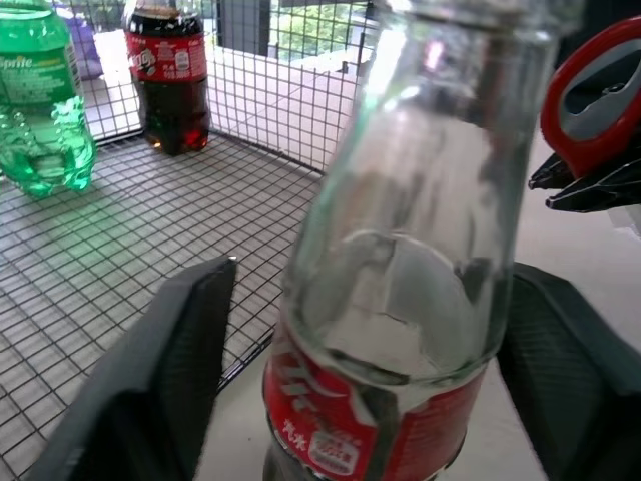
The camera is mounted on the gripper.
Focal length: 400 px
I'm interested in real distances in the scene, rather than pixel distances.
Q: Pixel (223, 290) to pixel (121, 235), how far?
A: 20.0 cm
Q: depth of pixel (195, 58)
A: 30.5 cm
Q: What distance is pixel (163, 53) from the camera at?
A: 29.0 cm
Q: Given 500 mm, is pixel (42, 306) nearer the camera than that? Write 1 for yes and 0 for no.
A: 1
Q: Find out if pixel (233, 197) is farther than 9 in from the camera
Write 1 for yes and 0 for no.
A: 1
